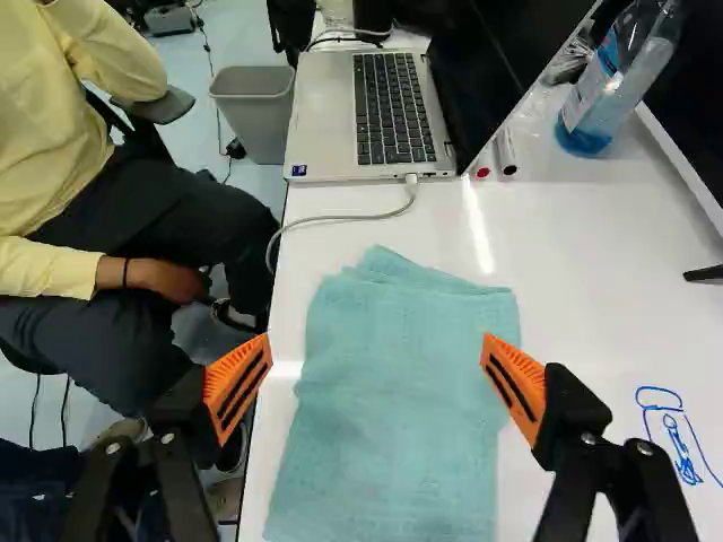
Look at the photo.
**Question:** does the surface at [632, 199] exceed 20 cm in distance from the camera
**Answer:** Yes

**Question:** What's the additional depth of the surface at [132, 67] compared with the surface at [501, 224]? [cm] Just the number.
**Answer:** 15.2

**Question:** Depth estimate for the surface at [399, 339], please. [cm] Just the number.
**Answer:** 23.4

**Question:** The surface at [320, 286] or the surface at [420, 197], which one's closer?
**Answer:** surface at [320, 286]

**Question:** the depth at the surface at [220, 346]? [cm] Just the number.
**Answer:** 102.3

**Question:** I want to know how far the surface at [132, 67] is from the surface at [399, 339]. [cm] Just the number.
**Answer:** 67.5

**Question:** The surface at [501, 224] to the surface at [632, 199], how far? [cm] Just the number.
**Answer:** 18.3

